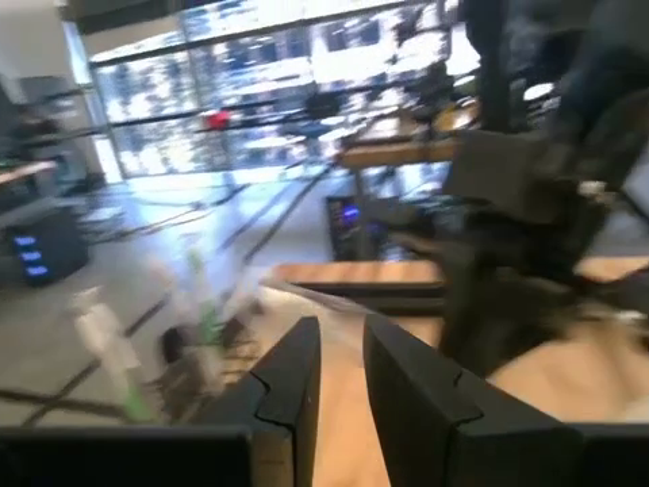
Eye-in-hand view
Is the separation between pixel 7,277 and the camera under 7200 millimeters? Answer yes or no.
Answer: Yes.
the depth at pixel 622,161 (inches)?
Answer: The depth is 9 inches.
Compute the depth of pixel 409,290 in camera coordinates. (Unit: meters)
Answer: 0.68 meters from the camera.
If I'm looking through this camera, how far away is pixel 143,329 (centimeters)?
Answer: Estimated at 239 centimeters.
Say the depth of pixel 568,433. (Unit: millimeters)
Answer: 39 millimeters from the camera.
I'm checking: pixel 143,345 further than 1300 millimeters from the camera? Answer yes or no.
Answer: Yes.
